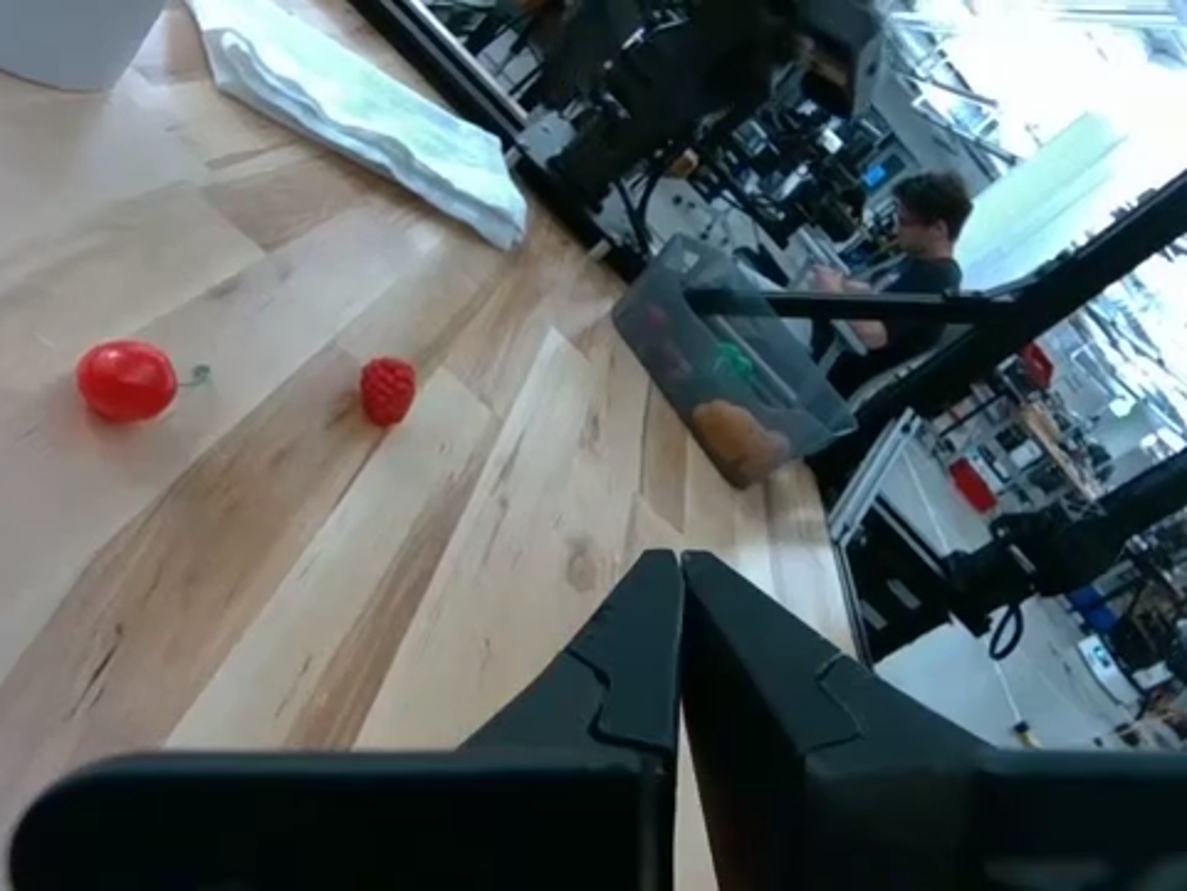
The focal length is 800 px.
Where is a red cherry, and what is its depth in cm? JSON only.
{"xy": [127, 379], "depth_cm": 23.1}
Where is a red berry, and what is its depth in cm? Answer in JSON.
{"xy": [391, 372], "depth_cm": 33.3}
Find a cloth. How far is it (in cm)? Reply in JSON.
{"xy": [280, 65], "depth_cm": 43.6}
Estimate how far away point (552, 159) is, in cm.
70.9
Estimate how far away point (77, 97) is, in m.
0.319
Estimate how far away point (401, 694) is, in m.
0.258
